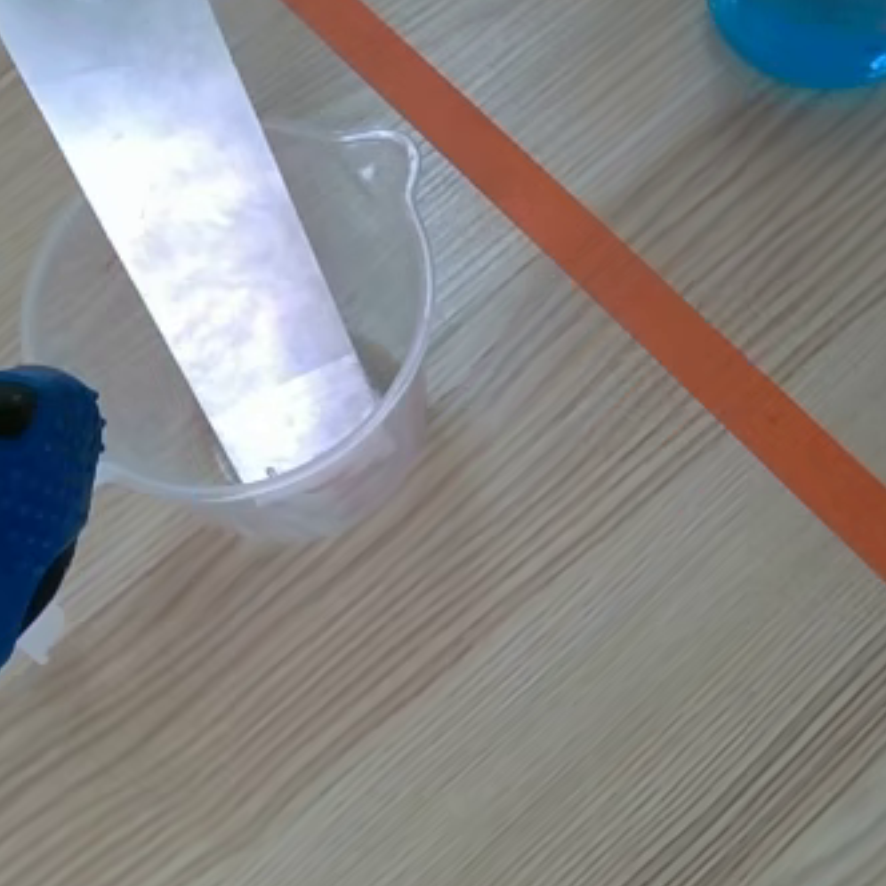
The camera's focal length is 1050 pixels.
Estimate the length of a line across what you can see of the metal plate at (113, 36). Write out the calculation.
Actual size ≈ 4.2 cm
Edges: (113, 242), (277, 170)
Apparent size = √((277 − 113)² + (242 − 170)²) = 179 px
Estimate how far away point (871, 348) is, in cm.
30.2
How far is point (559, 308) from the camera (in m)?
0.316
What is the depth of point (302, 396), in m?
0.281
